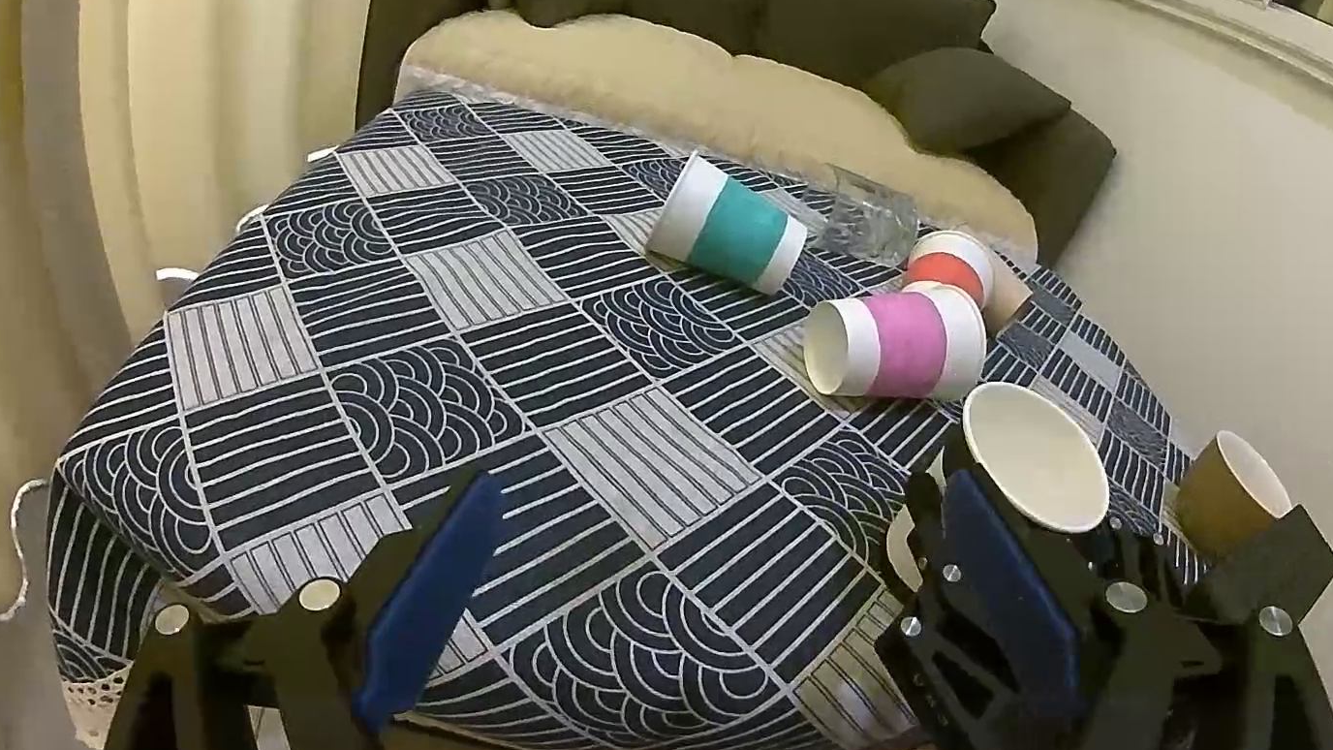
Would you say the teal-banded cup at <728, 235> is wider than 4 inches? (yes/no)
No.
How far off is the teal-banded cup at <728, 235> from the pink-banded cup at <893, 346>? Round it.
Around 5 inches.
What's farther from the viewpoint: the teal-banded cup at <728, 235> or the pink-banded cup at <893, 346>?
The teal-banded cup.
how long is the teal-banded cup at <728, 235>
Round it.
Around 4 inches.
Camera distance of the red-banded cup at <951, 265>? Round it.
Around 16 inches.
